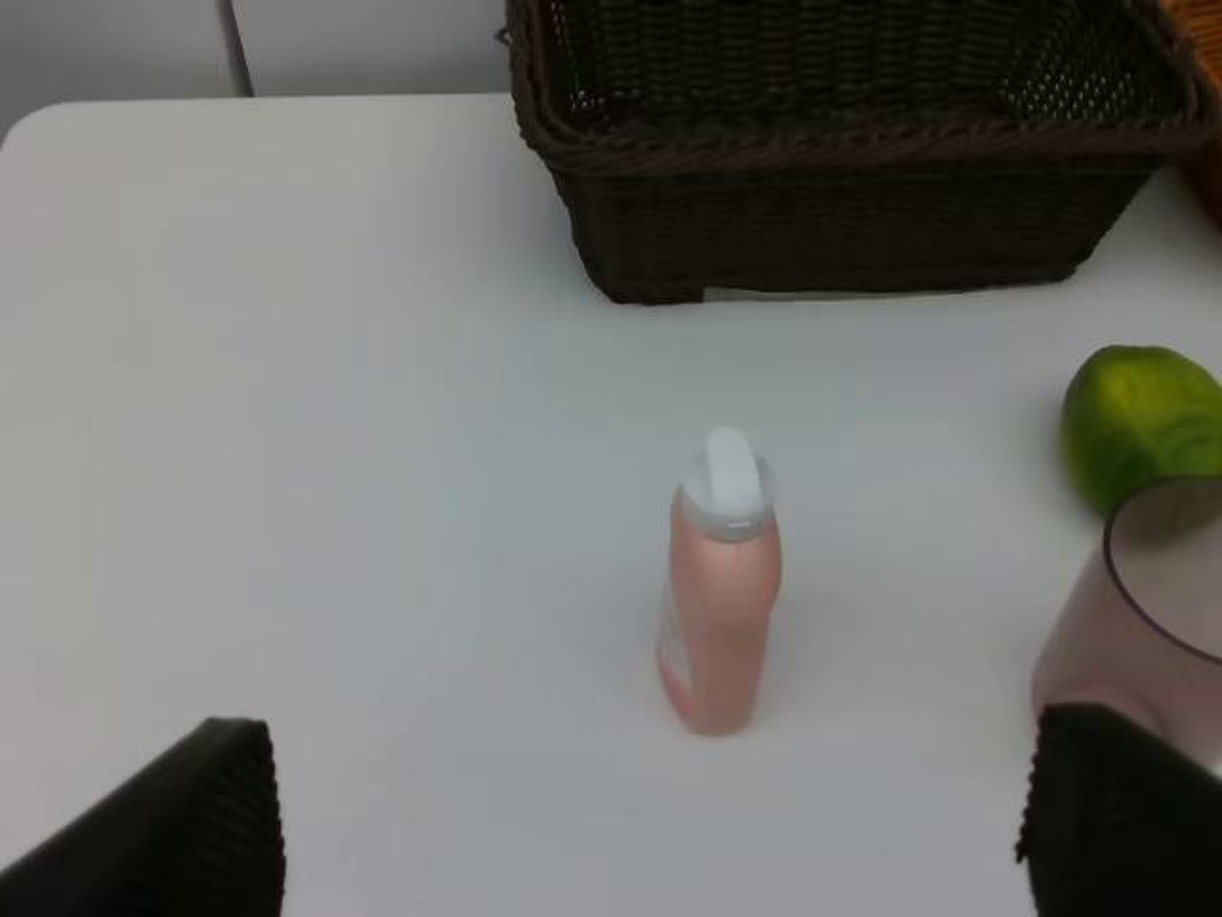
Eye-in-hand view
1. which way should the mauve cup move sideways to be horizontally centered in the image? one word please.
left
2. With respect to the green fruit at pixel <1142, 409>, is the bottle on the right or the left as seen in the photo?
left
3. For a robot that picked up the dark brown basket at pixel <739, 144>, which way would it carry it to reach the green fruit at pixel <1142, 409>, left or right in the frame?
right
4. Estimate the width of the bottle: is it below 2 cm? Return a boolean.
false
5. To be placed on the mauve cup, does the dark brown basket at pixel <739, 144> have to go down or up in the frame?
down
6. Image question: is the green fruit at pixel <1142, 409> up or down from the dark brown basket at pixel <739, 144>?
down
